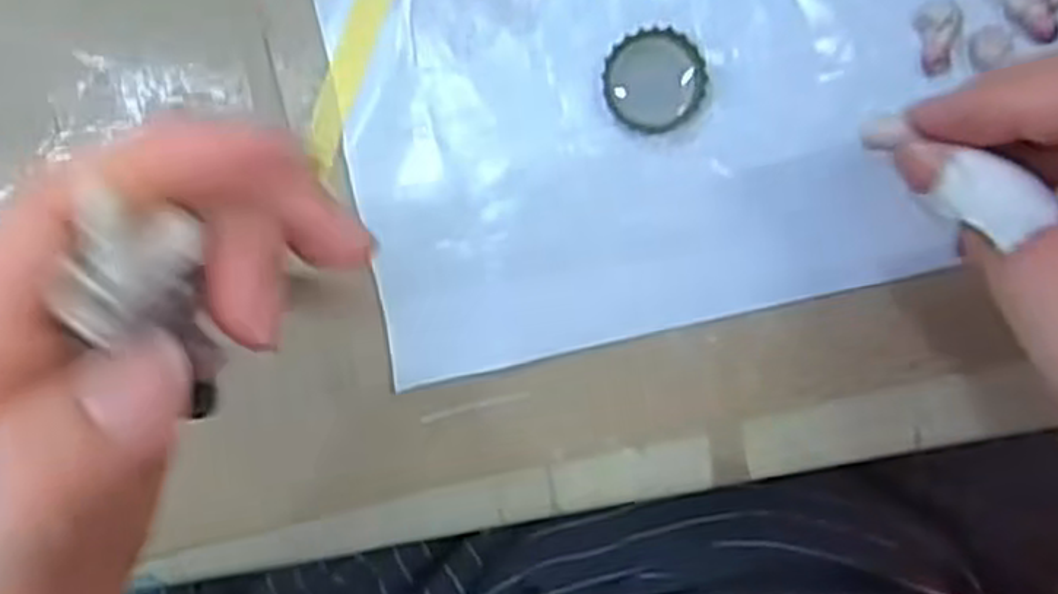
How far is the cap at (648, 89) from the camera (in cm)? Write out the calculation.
Endpoints: (655, 26), (655, 137)
Real size: about 3.1 cm
Apparent size = 137 - 26 = 111 px
Focal length: about 1060 px
Distance from the camera = focal length * real size / apparent size = 1060 * 3.1 / 111 = 29.6 cm
